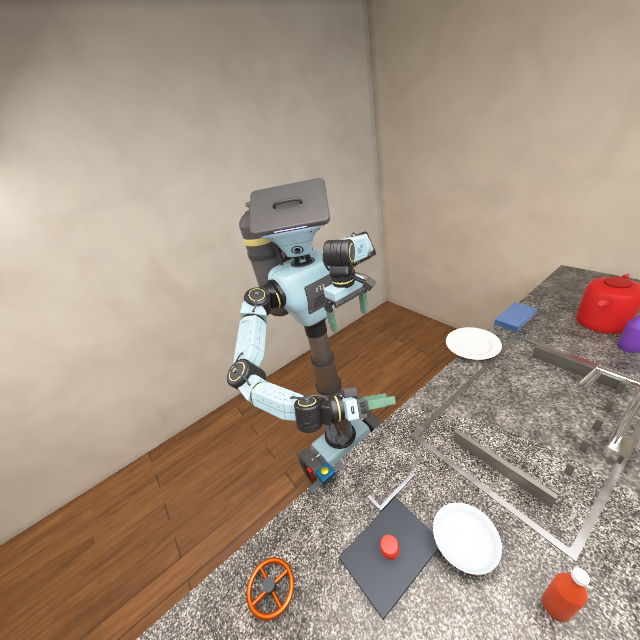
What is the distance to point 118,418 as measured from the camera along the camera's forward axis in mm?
2276

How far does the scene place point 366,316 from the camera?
140.77 inches

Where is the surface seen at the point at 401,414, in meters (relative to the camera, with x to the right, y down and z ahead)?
(0.353, 0.410, 1.316)

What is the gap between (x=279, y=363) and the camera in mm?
3062

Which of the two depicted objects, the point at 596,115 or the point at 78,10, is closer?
the point at 78,10

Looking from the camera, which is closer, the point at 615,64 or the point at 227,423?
the point at 615,64

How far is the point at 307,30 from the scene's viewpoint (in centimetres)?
213.0

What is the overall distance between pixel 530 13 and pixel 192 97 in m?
1.98

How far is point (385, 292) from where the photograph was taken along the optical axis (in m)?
3.71

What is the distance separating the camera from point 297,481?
2.09 metres

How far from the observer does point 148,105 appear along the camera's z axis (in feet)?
5.75

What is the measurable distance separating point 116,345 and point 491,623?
2341 mm

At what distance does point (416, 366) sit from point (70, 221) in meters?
2.71

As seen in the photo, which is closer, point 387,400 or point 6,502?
point 387,400

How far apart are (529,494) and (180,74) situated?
8.656 feet

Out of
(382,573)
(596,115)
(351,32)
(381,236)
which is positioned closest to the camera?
(382,573)

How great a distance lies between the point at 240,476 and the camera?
2.19 metres

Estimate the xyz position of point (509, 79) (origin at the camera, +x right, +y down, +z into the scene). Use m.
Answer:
(1.166, -1.480, 1.868)

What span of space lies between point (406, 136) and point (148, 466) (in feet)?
11.25

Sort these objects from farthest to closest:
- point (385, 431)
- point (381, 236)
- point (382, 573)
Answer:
point (381, 236) > point (385, 431) > point (382, 573)

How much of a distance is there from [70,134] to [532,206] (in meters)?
2.83

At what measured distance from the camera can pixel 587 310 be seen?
1504 millimetres

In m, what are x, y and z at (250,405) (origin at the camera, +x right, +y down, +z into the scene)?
(-0.628, 0.773, 2.743)
